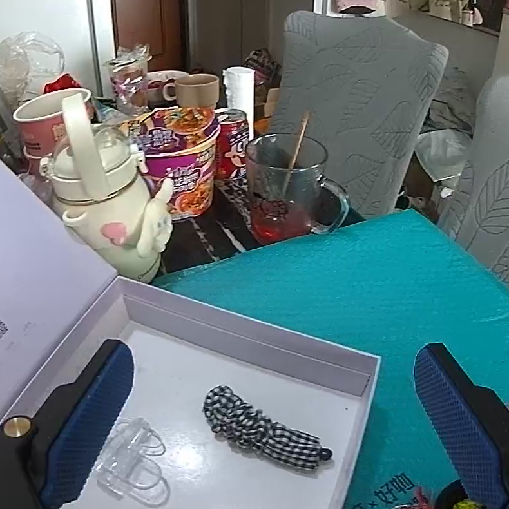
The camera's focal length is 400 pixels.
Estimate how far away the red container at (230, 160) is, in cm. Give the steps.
Actual size ≈ 10.0 cm
Edge pixels: (231, 179), (233, 109)
Apparent size = √((233 − 231)² + (179 − 109)²) = 70 px
Depth = focal length × actual size ÷ apparent size = 400 × 10.0 ÷ 70 = 57.1 cm
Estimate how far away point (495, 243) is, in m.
0.483
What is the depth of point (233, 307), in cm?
35.7
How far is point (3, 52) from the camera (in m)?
0.467
